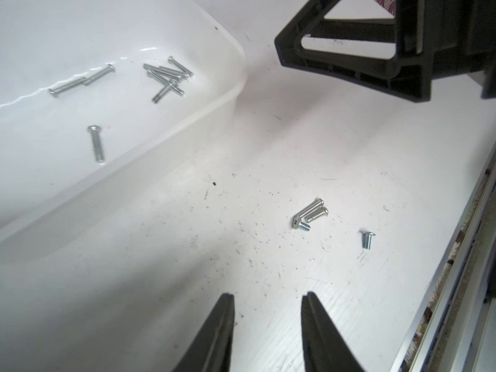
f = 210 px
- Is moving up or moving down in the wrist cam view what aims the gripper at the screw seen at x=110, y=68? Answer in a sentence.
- That's a move up.
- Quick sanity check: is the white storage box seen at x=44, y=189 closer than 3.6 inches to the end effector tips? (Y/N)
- N
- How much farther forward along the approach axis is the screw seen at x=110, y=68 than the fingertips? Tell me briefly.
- The screw seen at x=110, y=68: 7.3 inches.
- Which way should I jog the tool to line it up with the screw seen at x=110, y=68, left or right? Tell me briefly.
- The screw seen at x=110, y=68? left.
